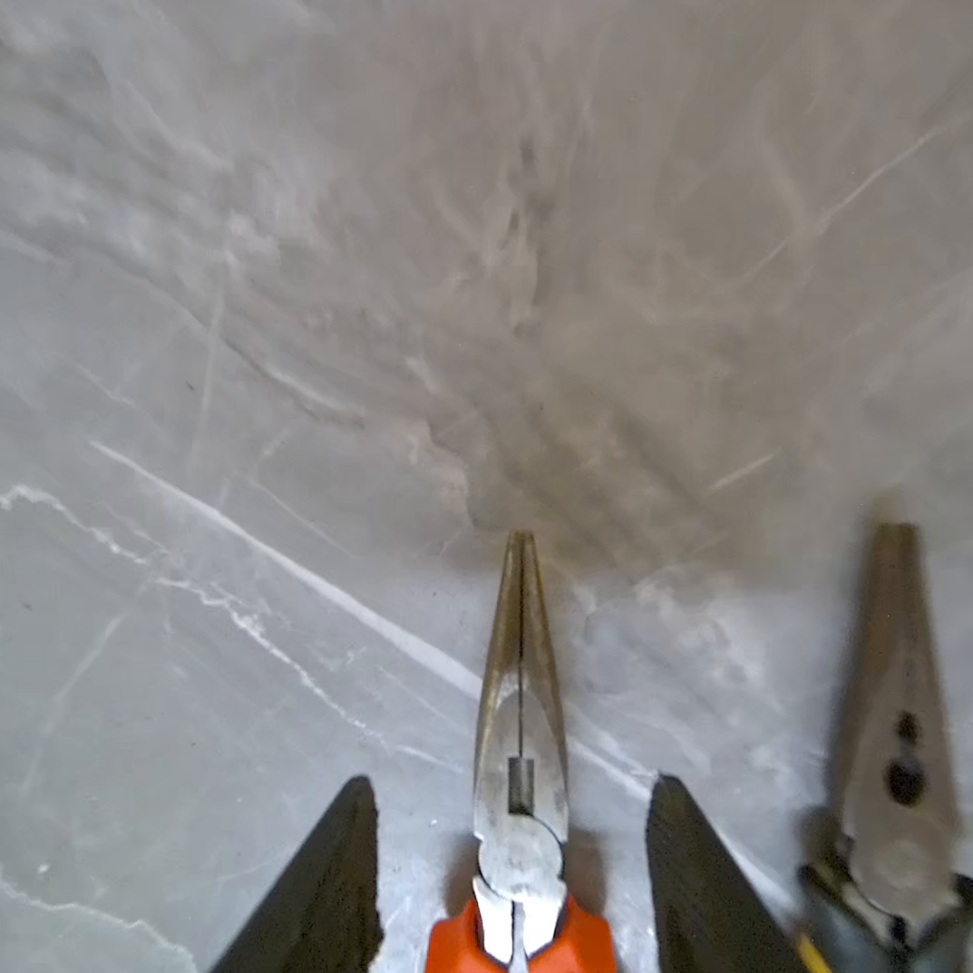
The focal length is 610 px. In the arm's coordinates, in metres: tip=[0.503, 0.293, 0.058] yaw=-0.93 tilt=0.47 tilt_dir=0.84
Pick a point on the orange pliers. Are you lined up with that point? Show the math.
Orange pliers: pixel (518, 672)
Where the gripper would land: (519, 729)
Offset right in the picture ≈ 0.000 m
Offset up in the picture ≈ 0.011 m
Picture right, in the arm's axes = (cos(yaw), sin(yaw)) = (cos(-0.93), sin(-0.93)) = (0.598, -0.802)
Picture up, in the arm's axes = (-sin(yaw), cos(yaw)) = (0.802, 0.598)
Move = offset right * picture right + offset up * picture up = 0.000 * (0.598, -0.802) + 0.011 * (0.802, 0.598) = (0.009, 0.007) m
Goal = tip + move = (0.503, 0.293) + (0.009, 0.007) = (0.512, 0.300) m
Distance to move = sqrt(0.009^2 + 0.007^2) = 0.011 m
Lined up (within 0.02 m)? 0.011 < 0.02, so yes
